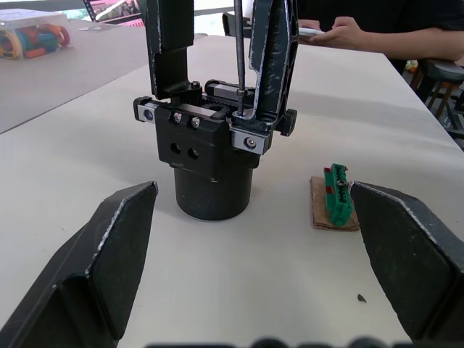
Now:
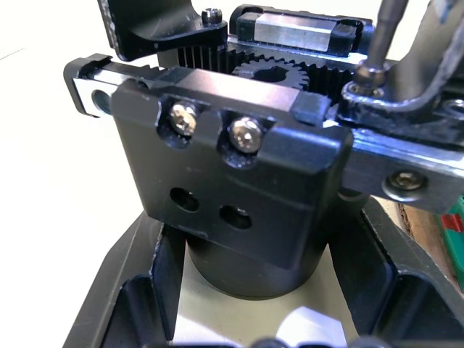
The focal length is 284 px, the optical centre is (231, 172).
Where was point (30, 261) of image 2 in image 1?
[90, 207]
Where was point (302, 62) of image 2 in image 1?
[230, 105]
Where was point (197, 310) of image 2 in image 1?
[181, 229]
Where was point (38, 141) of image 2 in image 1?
[89, 150]
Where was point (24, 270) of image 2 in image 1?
[87, 210]
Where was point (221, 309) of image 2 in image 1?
[193, 229]
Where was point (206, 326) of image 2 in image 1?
[185, 236]
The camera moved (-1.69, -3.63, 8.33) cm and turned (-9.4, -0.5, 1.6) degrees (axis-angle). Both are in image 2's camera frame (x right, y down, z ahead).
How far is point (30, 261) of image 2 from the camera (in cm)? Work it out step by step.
Same point in image 1: (90, 207)
Lens distortion: too large to triangulate
Depth ≈ 9.8 cm
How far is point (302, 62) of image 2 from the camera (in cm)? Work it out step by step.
Same point in image 1: (230, 105)
Lens distortion: small
With the camera's turn undone = (230, 105) rotated by (9.4, 0.5, -1.6) degrees = (230, 53)
Parallax in x = 230 − 302 = -72 px
Pixels from centre = 230 − 231 = -1 px
Depth = (focal length × move right − pixels from centre × move ahead) ÷ parallax = (284 × (-1.69) − (-1) × 8.33) ÷ (-72) = (-479.96 − (-8.33)) ÷ (-72) = -471.63 ÷ (-72) = 6.6 cm
